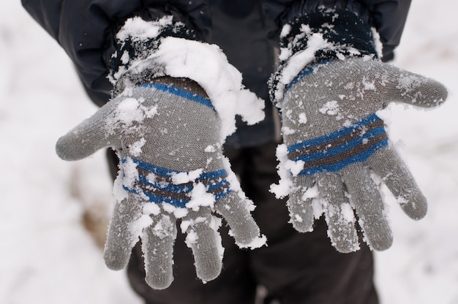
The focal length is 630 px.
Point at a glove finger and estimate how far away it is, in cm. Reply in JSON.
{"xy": [368, 206], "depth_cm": 50.5}
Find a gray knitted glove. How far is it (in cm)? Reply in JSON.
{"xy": [166, 177], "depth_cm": 50.1}
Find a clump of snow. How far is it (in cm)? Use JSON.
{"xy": [200, 72], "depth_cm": 51.4}
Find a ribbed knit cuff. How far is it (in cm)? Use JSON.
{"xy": [320, 44], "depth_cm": 52.5}
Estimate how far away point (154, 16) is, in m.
0.54
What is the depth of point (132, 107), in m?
0.50
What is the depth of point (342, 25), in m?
0.54
